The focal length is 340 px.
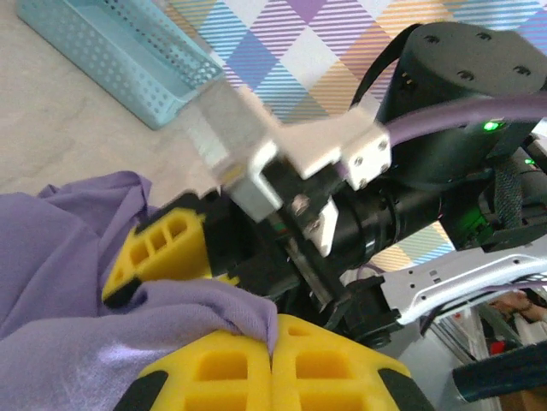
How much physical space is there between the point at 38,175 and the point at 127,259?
30.3 cm

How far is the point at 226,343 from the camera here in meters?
0.074

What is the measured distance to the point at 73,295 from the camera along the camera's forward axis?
30.3 centimetres

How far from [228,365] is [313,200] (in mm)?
70

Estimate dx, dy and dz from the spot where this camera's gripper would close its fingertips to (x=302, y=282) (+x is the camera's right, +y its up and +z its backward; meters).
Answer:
(0.015, 0.001, -0.060)

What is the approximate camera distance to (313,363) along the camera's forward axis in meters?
0.072

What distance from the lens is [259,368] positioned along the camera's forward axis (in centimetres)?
6.5

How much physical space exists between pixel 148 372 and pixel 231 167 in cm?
6.0

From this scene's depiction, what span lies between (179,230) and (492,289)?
41.3 centimetres

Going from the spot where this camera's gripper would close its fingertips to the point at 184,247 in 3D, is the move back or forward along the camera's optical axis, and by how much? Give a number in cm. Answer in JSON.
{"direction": "forward", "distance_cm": 7.4}

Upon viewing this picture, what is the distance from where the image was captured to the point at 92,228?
359mm

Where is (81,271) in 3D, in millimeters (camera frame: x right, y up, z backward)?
(-179, -62, -319)

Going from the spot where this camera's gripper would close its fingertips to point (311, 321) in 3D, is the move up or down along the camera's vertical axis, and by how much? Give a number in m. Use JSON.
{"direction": "down", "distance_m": 0.020}

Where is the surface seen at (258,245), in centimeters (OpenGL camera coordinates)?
(-0.5, -1.8, -15.8)

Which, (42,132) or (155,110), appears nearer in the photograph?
(42,132)

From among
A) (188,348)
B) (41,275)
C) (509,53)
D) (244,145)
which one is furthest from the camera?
(41,275)

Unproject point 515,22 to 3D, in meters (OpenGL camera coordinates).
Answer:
(0.393, 0.292, -0.529)

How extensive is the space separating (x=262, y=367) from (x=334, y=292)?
0.084 metres

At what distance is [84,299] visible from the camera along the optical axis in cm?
30.8

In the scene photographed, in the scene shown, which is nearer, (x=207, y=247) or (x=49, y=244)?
(x=207, y=247)

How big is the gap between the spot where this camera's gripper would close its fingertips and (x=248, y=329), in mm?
18

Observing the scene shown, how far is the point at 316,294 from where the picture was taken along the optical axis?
0.149 m

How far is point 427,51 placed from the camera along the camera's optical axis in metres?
0.141

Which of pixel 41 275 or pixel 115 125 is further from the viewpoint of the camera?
pixel 115 125

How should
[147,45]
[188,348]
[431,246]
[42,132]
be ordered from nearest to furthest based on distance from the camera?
[188,348], [42,132], [147,45], [431,246]

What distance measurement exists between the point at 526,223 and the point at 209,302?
0.633 ft

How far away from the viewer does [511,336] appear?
3.604 ft
